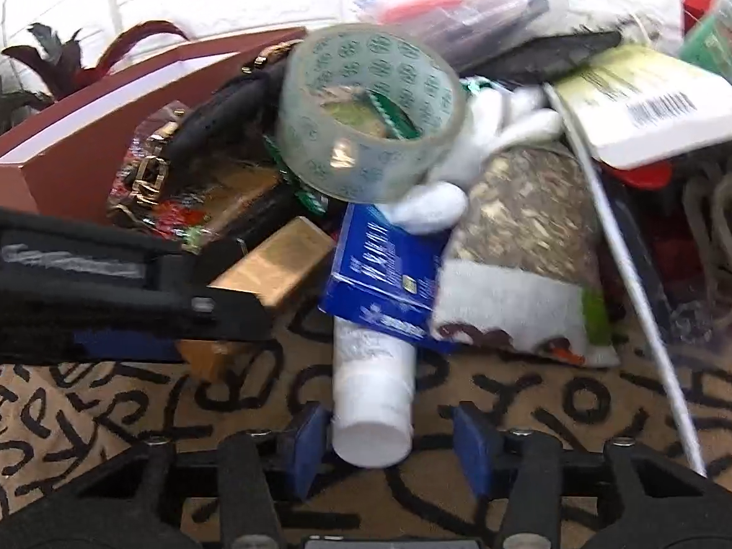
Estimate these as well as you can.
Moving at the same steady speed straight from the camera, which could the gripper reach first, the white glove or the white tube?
the white tube
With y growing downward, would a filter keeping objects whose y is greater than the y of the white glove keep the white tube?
yes
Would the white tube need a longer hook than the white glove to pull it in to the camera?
no
